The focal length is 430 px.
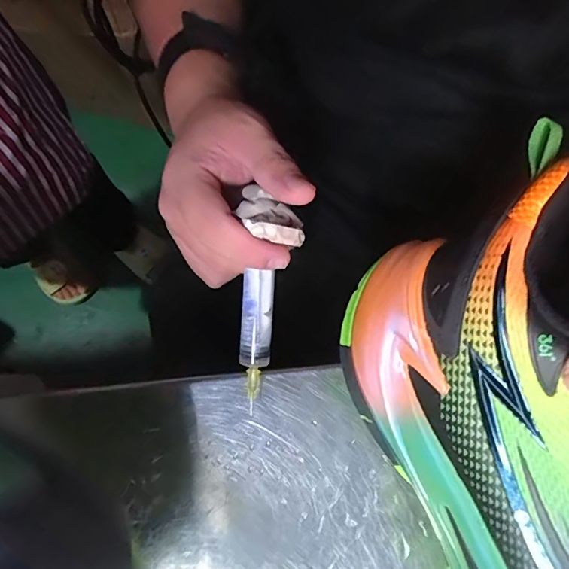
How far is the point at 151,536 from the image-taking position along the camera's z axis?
9.54 inches

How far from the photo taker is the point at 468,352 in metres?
0.17

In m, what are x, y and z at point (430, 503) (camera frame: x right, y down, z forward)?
(0.064, 0.095, 0.190)

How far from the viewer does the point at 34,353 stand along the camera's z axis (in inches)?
39.53

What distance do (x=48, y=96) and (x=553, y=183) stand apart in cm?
62.7

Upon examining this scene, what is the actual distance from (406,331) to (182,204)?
123 mm

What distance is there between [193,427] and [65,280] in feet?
2.92

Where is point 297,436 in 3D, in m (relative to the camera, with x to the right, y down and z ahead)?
(0.008, 0.088, 0.254)

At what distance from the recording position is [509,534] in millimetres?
166

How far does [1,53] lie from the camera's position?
0.47 m

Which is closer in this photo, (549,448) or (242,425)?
(549,448)

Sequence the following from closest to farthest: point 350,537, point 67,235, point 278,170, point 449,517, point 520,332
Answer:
point 520,332 < point 449,517 < point 278,170 < point 350,537 < point 67,235

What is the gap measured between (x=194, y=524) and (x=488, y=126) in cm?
30.7

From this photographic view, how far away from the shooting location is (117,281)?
3.469 ft

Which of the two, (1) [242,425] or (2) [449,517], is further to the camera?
(1) [242,425]

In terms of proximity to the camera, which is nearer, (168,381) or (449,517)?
(449,517)

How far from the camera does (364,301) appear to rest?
206 millimetres

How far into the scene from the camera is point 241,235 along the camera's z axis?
0.683 ft

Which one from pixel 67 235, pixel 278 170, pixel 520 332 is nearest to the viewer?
pixel 520 332

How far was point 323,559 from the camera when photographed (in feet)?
0.79

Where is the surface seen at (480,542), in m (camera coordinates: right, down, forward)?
(0.078, 0.103, 0.174)

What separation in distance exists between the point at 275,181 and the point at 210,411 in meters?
0.14

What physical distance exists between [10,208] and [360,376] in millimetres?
559
